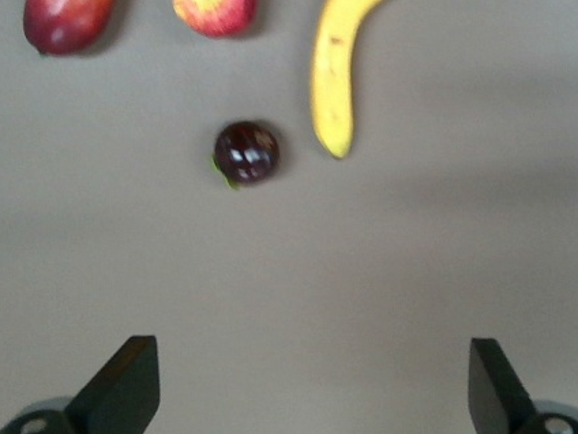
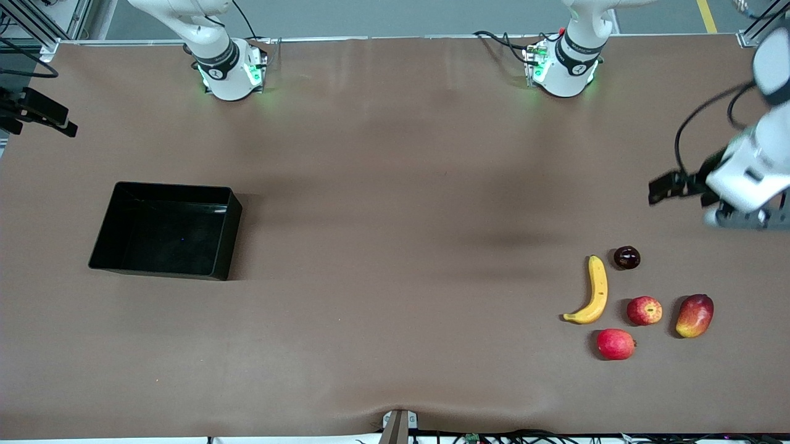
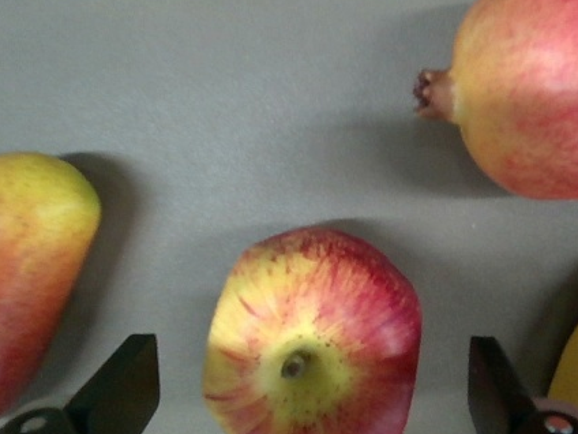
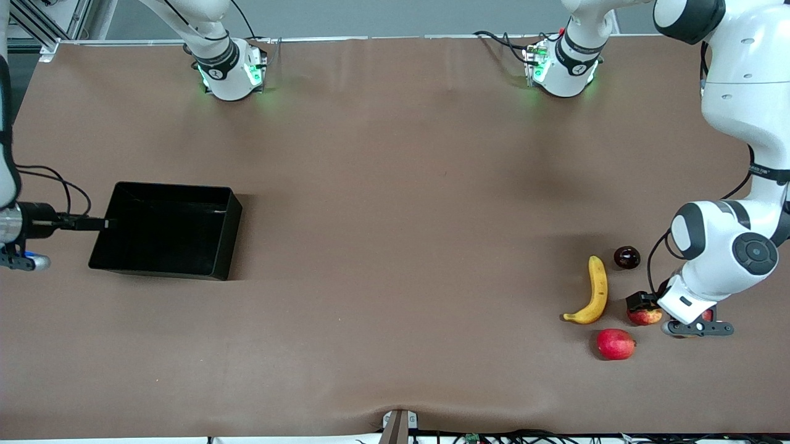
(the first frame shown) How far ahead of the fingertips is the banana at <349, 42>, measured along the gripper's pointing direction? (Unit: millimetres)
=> 309 mm.
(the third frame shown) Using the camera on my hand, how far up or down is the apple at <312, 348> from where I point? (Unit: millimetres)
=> Up by 13 mm.
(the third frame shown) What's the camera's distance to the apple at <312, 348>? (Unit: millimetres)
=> 145 mm.
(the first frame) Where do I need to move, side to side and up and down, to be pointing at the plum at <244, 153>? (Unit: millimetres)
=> Left by 80 mm / up by 46 mm.
